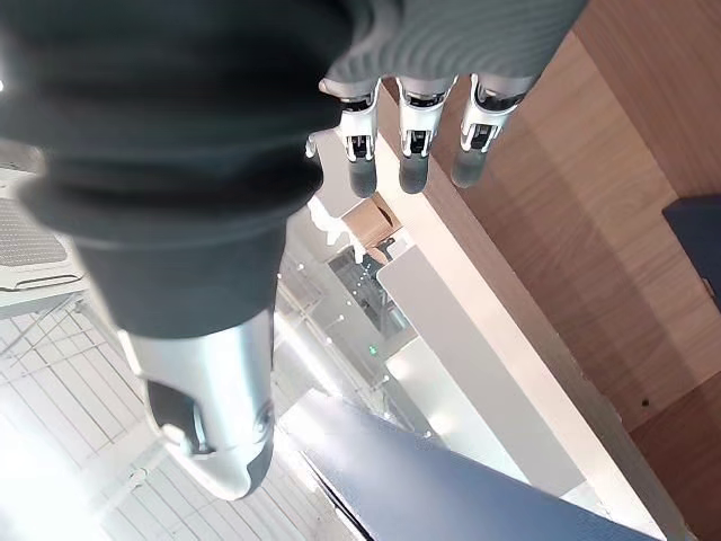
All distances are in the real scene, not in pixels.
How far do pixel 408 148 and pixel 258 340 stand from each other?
12.8cm

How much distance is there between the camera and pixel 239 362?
0.072 metres

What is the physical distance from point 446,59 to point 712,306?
538mm

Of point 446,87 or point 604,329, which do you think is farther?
point 604,329

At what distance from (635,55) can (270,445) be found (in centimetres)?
46.8

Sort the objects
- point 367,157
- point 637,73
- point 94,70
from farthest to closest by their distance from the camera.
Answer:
point 637,73, point 367,157, point 94,70

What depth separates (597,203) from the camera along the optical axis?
40.2 cm

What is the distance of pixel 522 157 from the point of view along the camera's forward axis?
39.9cm

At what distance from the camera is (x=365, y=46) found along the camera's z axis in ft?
0.224

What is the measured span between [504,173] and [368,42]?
1.277 ft

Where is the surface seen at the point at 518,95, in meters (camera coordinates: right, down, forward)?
(0.054, -0.060, 0.110)

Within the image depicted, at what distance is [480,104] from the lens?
12.7 centimetres

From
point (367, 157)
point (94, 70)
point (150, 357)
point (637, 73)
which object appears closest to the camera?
point (94, 70)

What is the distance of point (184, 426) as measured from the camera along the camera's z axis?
0.076 m

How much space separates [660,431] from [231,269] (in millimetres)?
567

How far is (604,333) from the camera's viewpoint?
0.429 meters

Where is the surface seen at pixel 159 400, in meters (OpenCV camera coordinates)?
(-0.038, 0.023, 0.073)

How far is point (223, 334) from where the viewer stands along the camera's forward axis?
0.067 meters

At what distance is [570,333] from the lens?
1.410 feet

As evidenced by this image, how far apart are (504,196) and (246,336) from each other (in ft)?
1.346

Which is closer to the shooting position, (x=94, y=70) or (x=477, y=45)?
(x=94, y=70)

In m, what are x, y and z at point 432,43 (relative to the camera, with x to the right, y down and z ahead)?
(0.017, -0.047, 0.069)

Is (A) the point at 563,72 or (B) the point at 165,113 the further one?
(A) the point at 563,72
